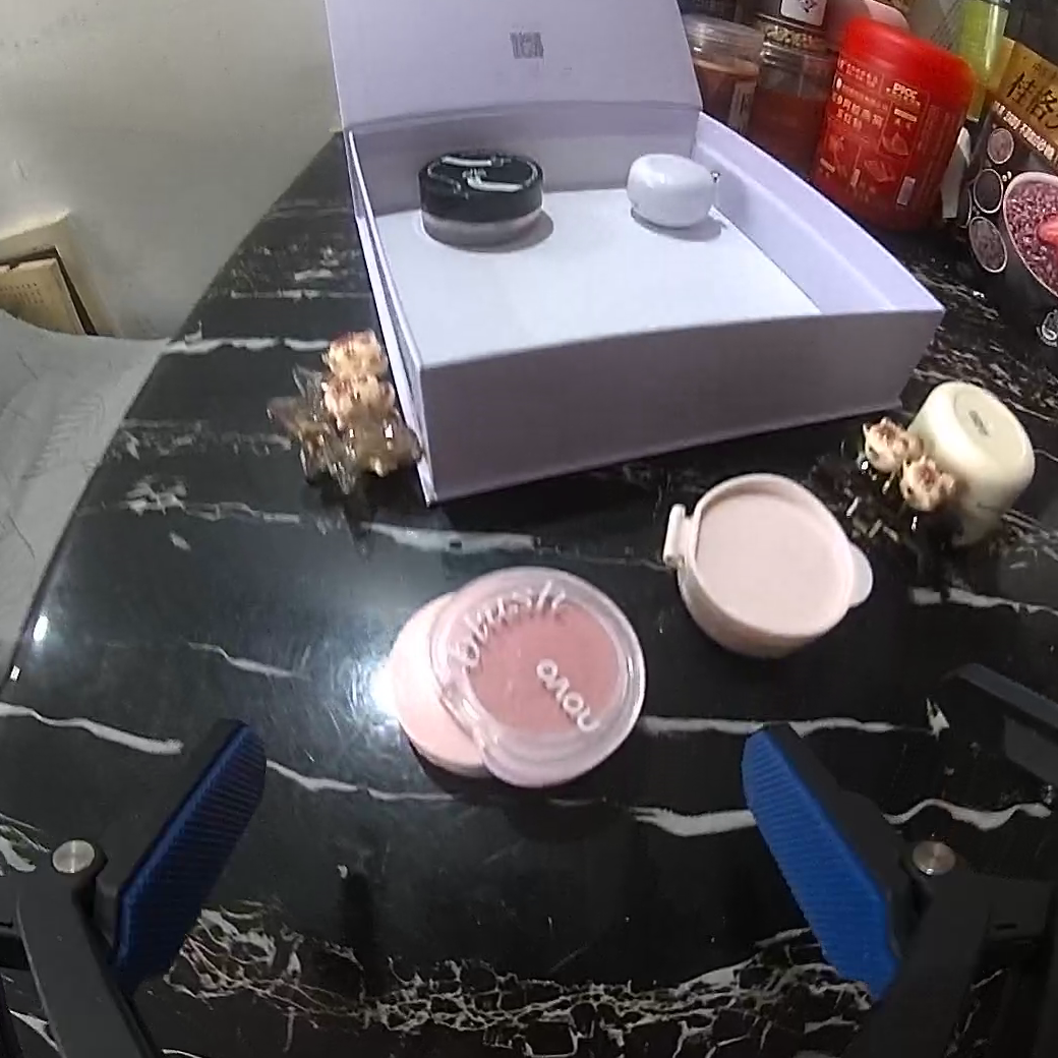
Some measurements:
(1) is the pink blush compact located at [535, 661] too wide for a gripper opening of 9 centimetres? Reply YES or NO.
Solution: NO
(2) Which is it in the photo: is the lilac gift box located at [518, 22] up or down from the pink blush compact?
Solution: up
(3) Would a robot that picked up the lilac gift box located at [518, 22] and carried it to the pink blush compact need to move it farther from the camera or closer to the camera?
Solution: closer
